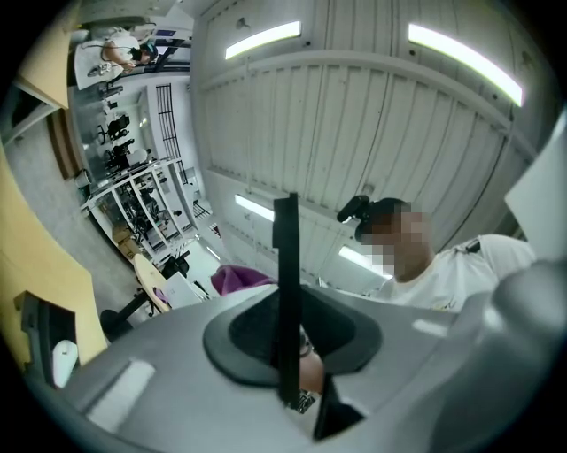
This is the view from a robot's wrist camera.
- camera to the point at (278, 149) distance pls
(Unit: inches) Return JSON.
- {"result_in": 75.0}
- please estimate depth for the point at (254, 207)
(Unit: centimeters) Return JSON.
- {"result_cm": 231.9}
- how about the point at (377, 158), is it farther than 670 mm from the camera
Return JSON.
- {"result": true}
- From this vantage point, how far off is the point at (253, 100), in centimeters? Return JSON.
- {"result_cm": 162.9}
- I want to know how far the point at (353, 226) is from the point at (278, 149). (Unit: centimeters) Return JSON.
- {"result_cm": 157.1}
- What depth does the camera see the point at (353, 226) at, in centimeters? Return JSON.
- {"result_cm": 172.0}
